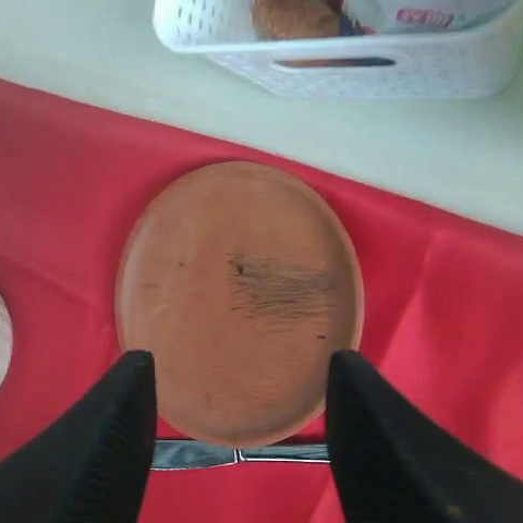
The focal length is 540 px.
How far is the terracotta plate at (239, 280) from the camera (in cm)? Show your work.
Physical span ≈ 15.0 cm
Edges: (171, 424), (302, 181)
Span in pixels = √((302 - 171)² + (424 - 181)²) = 276 px
Distance = focal length × physical span / span in pixels = 540 × 15.0 / 276 = 29.3 cm
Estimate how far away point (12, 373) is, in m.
0.37
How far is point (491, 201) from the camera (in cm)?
24.3
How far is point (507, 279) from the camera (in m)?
0.23
